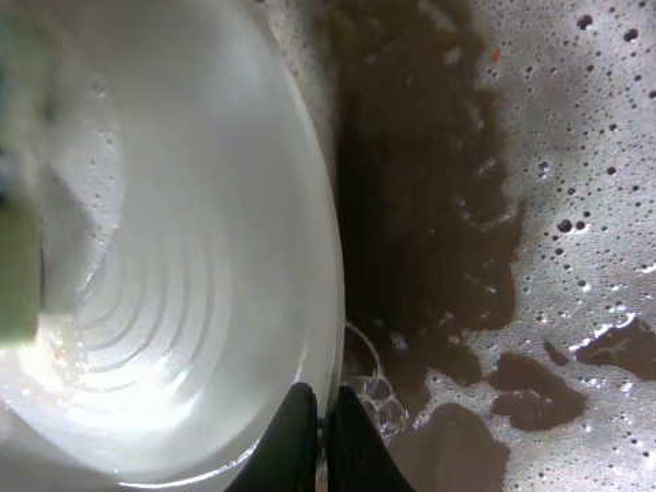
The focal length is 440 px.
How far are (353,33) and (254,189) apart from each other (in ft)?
0.135

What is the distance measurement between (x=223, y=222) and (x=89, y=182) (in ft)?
0.143

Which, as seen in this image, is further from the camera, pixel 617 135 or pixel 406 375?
pixel 406 375

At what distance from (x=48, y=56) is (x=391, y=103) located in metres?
0.094

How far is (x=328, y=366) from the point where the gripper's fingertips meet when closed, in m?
0.015

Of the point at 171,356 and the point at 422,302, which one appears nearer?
the point at 422,302

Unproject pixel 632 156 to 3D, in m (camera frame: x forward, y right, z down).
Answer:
(0.080, 0.055, -0.016)

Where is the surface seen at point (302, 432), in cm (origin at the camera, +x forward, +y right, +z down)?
(7.2, -0.4, 3.0)

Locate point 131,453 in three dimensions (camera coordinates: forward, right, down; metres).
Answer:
(0.141, -0.063, 0.067)

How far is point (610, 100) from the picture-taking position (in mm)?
80

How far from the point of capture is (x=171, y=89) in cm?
10.8

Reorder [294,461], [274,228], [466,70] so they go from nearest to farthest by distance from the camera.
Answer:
[294,461] → [466,70] → [274,228]

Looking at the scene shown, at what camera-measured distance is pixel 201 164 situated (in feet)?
0.363

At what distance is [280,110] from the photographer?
10.0 centimetres

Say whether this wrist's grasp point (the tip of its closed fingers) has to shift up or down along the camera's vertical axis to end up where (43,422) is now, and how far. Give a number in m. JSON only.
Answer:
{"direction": "down", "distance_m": 0.026}

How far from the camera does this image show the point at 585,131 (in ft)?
0.268

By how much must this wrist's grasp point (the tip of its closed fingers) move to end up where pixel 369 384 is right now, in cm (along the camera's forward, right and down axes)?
(1.2, 1.2, -0.1)

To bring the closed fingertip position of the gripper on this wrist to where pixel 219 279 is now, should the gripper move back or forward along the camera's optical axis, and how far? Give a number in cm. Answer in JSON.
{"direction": "forward", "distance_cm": 2.1}

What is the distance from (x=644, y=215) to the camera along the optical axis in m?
0.081

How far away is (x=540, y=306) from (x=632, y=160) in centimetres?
3.2

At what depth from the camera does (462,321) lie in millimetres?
97

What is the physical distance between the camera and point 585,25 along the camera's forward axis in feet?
0.257

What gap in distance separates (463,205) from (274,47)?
0.175 ft

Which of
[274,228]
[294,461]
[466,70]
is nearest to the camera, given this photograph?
[294,461]

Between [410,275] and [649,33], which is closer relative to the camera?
[649,33]

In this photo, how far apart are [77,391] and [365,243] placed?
0.109 meters

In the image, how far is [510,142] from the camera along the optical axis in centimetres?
8.6
